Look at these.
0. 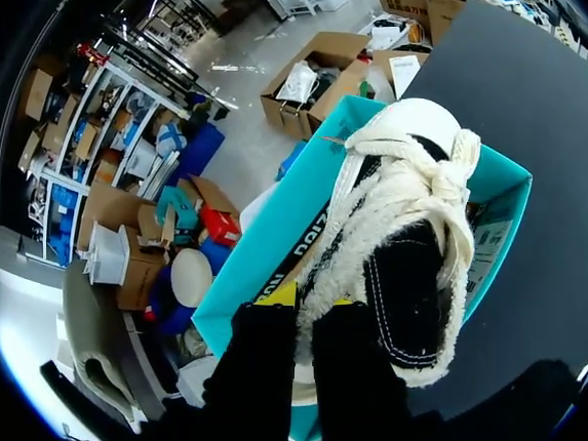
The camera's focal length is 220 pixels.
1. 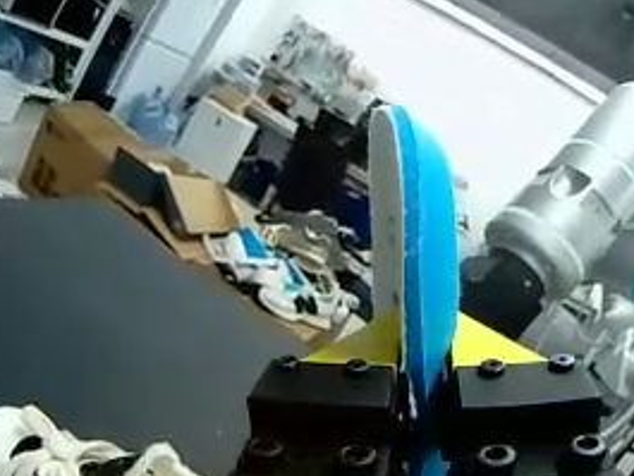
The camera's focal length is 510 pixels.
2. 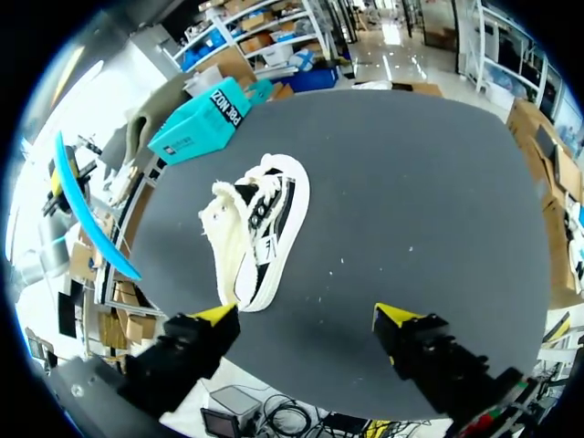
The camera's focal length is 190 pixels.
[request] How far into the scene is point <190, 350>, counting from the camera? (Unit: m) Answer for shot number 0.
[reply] 1.28
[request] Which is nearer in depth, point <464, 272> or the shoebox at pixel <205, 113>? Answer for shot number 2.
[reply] point <464, 272>
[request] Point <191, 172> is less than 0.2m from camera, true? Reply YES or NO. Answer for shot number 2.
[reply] NO
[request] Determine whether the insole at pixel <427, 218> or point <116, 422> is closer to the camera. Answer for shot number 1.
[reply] insole at pixel <427, 218>
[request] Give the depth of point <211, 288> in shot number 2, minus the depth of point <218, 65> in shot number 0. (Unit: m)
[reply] -2.30
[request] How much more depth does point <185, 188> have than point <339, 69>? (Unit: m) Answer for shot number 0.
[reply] 0.34
